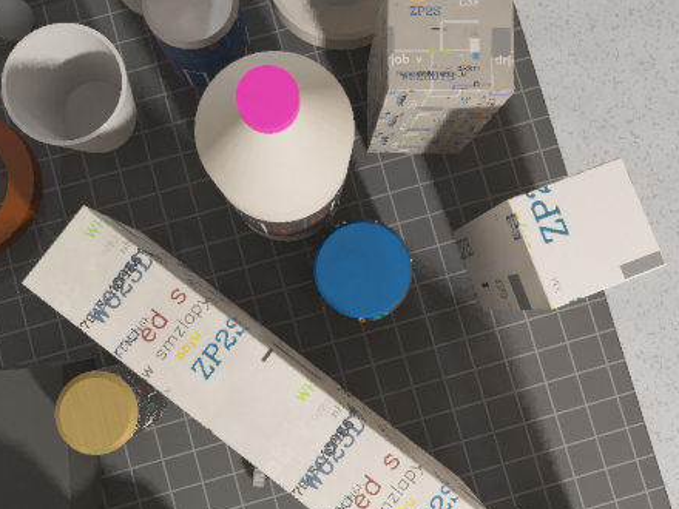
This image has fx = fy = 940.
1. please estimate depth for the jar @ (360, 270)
64.4 cm
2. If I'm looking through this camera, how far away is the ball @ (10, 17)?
71.7 cm
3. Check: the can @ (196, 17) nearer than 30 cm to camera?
no
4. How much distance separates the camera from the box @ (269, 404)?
54.3 cm
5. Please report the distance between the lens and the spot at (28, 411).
63.9 cm
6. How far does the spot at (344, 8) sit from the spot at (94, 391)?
34.2 cm
